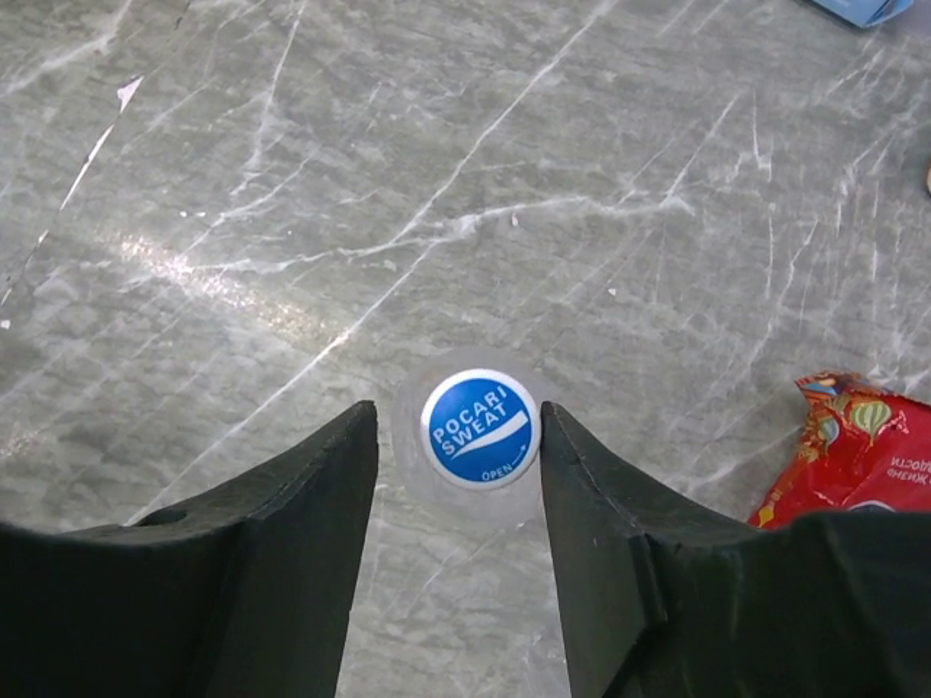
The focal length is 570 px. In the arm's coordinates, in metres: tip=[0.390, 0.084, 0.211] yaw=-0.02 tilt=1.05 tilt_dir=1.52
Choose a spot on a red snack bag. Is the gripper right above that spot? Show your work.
Red snack bag: at (858, 452)
Spot straight below the gripper: (451, 434)
Offset right in the picture ≈ 0.219 m
Offset up in the picture ≈ -0.011 m
Picture right, in the arm's axes = (cos(yaw), sin(yaw)) = (cos(-0.02), sin(-0.02)) = (1.000, -0.020)
Picture up, in the arm's axes = (-sin(yaw), cos(yaw)) = (0.020, 1.000)
Move = offset right * picture right + offset up * picture up = 0.219 * (1.000, -0.020) + (-0.011) * (0.020, 1.000) = (0.219, -0.015) m
Goal = tip + move = (0.390, 0.084) + (0.219, -0.015) = (0.609, 0.069) m
Length of the move = sqrt(0.219^2 + (-0.015)^2) = 0.220 m
Lined up (within 0.02 m)? 0.220 >= 0.02, so no
